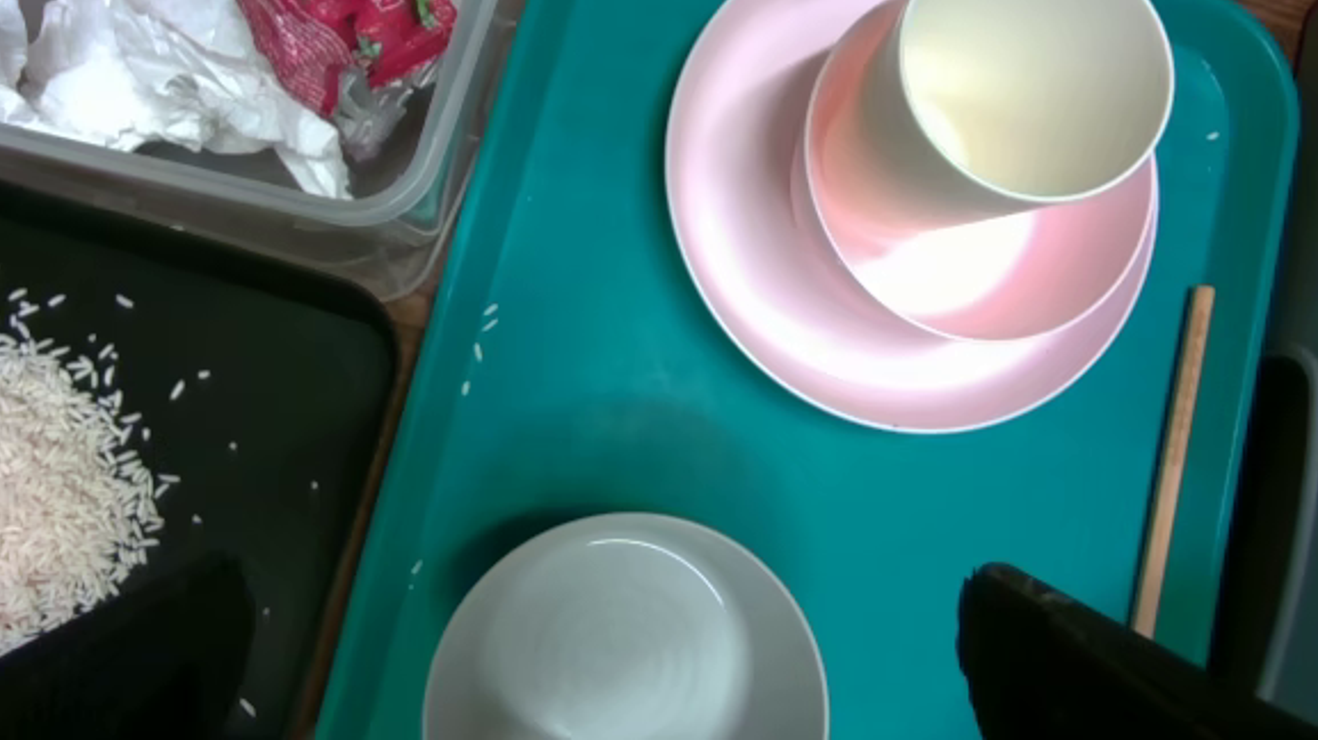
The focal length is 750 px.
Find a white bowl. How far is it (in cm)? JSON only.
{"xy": [627, 631], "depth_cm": 26.0}
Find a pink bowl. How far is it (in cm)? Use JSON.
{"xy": [951, 261], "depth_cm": 28.0}
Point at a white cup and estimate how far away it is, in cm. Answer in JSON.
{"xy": [1029, 67], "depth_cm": 22.3}
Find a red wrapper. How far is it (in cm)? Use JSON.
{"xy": [320, 10], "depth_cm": 21.3}
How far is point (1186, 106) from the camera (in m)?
0.30
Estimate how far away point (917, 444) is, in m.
0.28
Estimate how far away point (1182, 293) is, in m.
0.29
